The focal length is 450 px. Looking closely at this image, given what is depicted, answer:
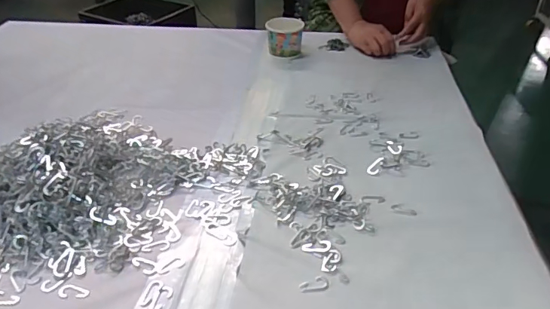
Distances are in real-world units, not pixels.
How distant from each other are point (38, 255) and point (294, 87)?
62.0 cm

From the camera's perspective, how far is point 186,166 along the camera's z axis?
0.747 meters

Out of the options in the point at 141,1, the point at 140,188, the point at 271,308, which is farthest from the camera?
the point at 141,1

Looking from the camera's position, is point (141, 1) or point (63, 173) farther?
point (141, 1)

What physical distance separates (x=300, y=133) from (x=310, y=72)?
0.286 metres

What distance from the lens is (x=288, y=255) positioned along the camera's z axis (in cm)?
59.5

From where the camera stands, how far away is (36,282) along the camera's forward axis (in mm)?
567

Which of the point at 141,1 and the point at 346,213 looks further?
the point at 141,1

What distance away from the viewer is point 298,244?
61.1cm

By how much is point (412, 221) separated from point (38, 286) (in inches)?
19.82

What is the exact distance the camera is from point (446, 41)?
135.7 centimetres

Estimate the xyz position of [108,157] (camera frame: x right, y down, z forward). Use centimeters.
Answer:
(-27.5, 0.4, 74.3)

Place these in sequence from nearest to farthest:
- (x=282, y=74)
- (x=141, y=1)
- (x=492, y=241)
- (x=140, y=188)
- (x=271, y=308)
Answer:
1. (x=271, y=308)
2. (x=492, y=241)
3. (x=140, y=188)
4. (x=282, y=74)
5. (x=141, y=1)

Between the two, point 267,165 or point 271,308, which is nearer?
point 271,308

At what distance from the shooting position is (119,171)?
729 millimetres

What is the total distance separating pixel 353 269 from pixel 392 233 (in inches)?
3.51

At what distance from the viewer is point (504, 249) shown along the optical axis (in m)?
0.584

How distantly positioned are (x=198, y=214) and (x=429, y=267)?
1.069 feet

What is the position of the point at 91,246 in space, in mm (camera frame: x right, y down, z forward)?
(-247, 124, 608)

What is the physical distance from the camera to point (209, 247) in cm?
61.0

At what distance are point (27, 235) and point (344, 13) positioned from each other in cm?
89.7

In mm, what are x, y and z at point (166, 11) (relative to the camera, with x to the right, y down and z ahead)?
(-408, -539, 1703)

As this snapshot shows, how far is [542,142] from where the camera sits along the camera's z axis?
89.20 inches
